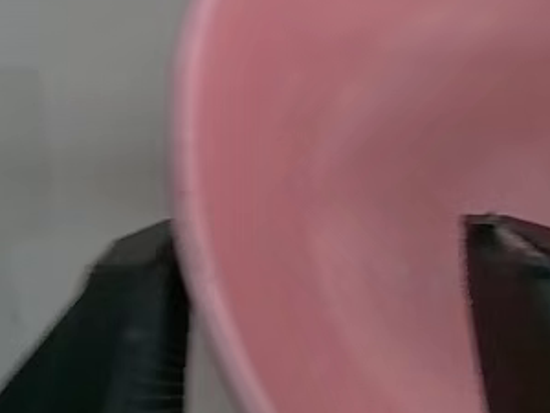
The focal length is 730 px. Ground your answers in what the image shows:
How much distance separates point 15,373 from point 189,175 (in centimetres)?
3.0

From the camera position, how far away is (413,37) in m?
0.136

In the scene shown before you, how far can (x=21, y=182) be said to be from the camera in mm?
131

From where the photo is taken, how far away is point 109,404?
0.064 meters

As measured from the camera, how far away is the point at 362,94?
0.442ft

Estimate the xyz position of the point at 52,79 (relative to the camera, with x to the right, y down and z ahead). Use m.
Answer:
(-0.042, -0.024, 0.133)

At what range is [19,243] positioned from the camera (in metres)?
0.129

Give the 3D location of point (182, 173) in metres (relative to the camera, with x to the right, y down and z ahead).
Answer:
(-0.011, -0.004, 0.087)

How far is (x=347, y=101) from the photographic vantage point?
0.133 metres

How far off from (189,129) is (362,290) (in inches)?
2.03

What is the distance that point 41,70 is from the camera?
0.438 ft

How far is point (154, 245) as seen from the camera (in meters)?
0.081

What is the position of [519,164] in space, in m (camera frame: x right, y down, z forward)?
(0.048, -0.008, 0.142)

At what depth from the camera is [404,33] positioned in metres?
0.135
